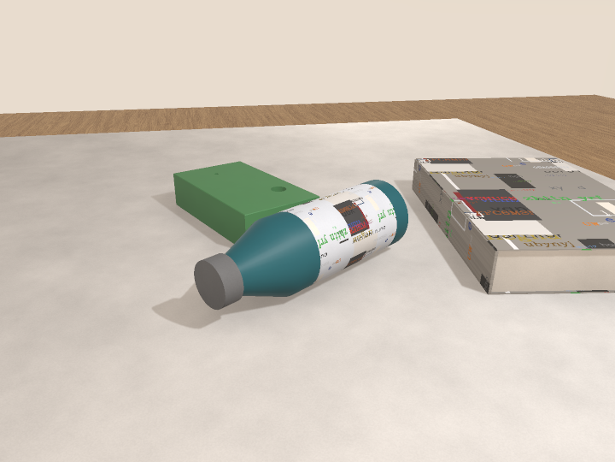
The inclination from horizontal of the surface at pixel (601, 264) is 90°.
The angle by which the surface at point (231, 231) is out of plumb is 0°.
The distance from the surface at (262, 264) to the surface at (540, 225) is 20.2 cm.
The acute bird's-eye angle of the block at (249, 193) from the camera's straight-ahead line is 38°.
